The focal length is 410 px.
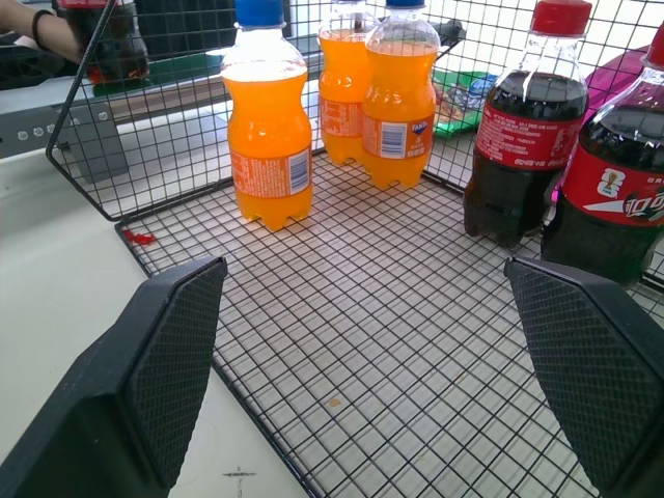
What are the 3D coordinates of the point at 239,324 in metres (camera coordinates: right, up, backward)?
(-0.055, -0.047, -0.253)

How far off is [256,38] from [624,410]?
0.265 m

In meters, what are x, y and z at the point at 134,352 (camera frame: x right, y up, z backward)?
(-0.029, -0.016, -0.060)

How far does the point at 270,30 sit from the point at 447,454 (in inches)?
10.28

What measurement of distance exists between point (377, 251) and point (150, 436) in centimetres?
25.5

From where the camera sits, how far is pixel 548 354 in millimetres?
84

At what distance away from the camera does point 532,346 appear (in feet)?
0.298

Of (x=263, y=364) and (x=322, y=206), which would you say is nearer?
(x=263, y=364)

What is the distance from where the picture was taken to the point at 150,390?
0.202ft

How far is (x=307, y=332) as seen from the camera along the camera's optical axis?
24.8 cm

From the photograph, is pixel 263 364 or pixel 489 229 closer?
pixel 263 364

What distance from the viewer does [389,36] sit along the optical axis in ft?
1.039

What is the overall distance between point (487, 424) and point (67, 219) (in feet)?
1.143

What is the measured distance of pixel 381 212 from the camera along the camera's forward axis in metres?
0.350

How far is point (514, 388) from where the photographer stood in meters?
0.217

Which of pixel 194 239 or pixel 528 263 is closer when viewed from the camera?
pixel 528 263

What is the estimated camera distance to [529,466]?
186mm

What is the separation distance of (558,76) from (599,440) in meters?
0.241

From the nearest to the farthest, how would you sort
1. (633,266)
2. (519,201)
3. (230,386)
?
(230,386)
(633,266)
(519,201)

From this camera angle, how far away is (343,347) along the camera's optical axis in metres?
0.239

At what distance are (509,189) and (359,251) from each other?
0.367 feet

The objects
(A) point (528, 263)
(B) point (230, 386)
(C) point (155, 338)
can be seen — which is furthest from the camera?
(B) point (230, 386)

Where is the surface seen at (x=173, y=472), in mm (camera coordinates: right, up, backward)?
(-26, -38, -69)
